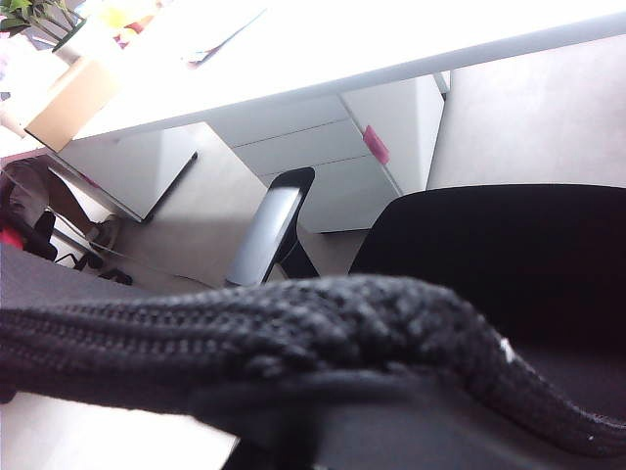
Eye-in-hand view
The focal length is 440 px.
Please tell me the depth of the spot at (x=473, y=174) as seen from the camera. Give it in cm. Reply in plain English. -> 128 cm from the camera.
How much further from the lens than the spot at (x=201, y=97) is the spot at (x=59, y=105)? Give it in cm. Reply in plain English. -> By about 38 cm.
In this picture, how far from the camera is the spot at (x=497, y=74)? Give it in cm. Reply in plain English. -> Approximately 148 cm.
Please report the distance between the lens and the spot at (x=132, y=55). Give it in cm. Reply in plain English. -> The camera is 126 cm from the spot at (x=132, y=55).
